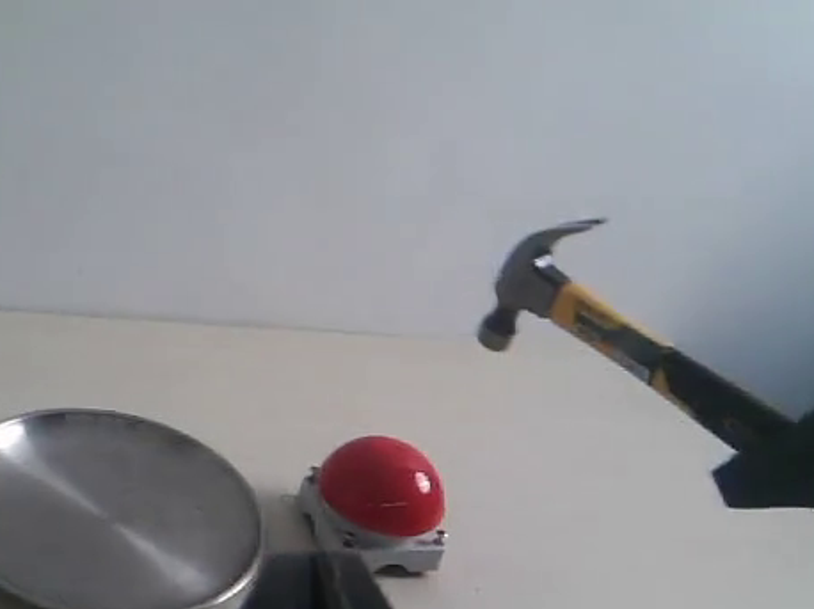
Prompt: If you pull the hammer handle located at x=724, y=409 toward the centre of the photo, on which side of it are you, right or left?
Response: left

Prompt: Scanning the image from left to right, is the red button located at x=379, y=483 passed before the hammer handle located at x=724, y=409?
Response: yes

Prompt: If a depth cutoff kept only the closer of the hammer handle located at x=724, y=409 and the red button located at x=379, y=483, would the hammer handle located at x=724, y=409 be kept?
Response: yes

Prompt: Would the hammer handle located at x=724, y=409 need a longer hook than the red button located at x=379, y=483 to pull it in to the camera?
Response: no

